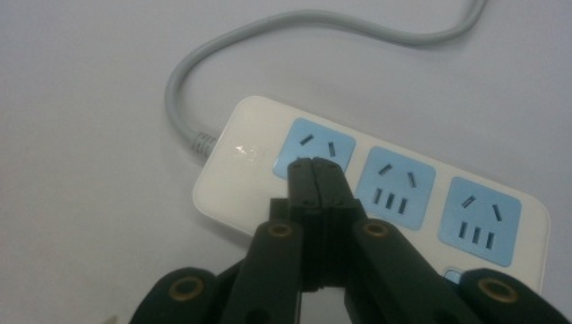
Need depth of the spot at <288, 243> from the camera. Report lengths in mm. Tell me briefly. 67mm or so.
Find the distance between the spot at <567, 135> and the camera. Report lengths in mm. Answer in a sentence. It's about 184mm away.
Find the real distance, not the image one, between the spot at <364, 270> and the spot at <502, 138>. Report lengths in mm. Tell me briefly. Just about 174mm.
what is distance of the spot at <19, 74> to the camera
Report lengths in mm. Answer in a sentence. It's 202mm away.
